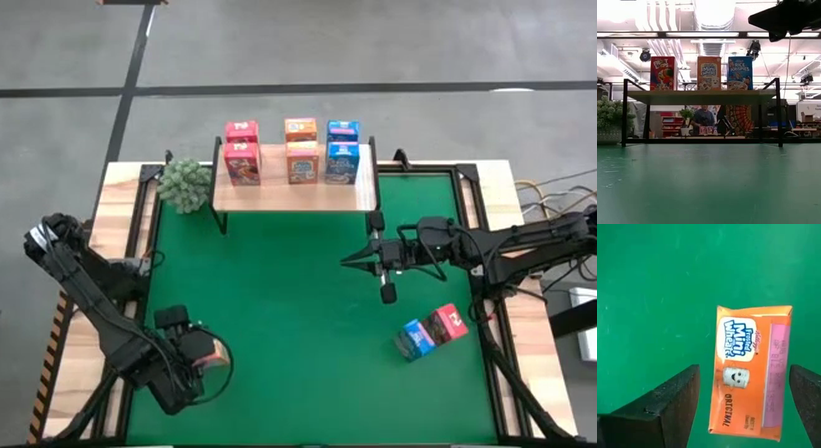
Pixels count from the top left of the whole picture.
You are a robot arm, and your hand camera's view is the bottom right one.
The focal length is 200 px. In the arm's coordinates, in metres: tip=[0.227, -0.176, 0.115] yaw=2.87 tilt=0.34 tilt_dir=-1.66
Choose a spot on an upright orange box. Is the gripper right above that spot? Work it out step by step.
Upright orange box: pixel (751, 373)
Where the gripper would land: (745, 373)
Error right in the picture ≈ 0.003 m
Error up in the picture ≈ 0.000 m
Picture right, in the arm's axes = (cos(yaw), sin(yaw)) = (cos(2.87), sin(2.87)) = (-0.963, 0.268)
Picture up, in the arm's axes = (-sin(yaw), cos(yaw)) = (-0.268, -0.963)
Move = error right · picture right + error up · picture up = 0.003 · (-0.963, 0.268) + 0.000 · (-0.268, -0.963) = (-0.003, 0.001) m
New position = tip + move = (0.227, -0.176) + (-0.003, 0.001) = (0.224, -0.175) m
Distance to move = √((-0.003)² + 0.001²) = 0.003 m
Lined up (within 0.02 m)? 0.003 < 0.02, so yes
